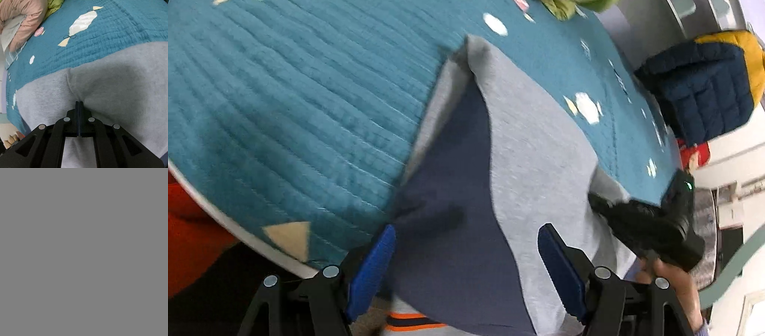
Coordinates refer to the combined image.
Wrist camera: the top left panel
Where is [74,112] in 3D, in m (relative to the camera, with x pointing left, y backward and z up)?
(0.011, -0.091, -0.034)

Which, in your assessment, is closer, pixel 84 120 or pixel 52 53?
pixel 84 120

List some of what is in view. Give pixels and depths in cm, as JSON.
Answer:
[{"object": "grey sweatshirt", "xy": [117, 84], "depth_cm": 8.9}]

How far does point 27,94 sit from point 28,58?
226 millimetres

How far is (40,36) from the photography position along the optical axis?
0.258 meters

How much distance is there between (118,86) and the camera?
8.9 centimetres

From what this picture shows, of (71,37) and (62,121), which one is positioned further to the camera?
(71,37)

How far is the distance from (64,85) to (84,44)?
88 mm

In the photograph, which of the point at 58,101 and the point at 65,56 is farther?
the point at 65,56

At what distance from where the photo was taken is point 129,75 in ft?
0.272

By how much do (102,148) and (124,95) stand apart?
0.062m

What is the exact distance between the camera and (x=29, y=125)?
148 millimetres

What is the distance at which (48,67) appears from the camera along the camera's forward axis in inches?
7.40

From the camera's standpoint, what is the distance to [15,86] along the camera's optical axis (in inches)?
13.59

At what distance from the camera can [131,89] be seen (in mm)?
80

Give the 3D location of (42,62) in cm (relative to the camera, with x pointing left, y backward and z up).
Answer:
(12.1, -20.7, 6.4)

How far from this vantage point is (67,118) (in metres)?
0.077

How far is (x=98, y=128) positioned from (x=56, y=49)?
0.194 m
